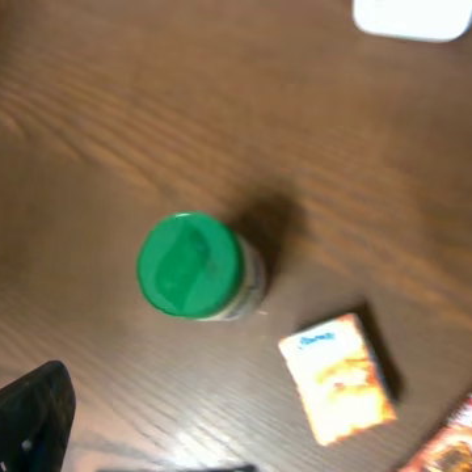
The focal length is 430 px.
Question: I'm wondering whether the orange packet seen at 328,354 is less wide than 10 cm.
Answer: yep

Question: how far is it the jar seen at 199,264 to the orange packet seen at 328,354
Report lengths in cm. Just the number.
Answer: 10

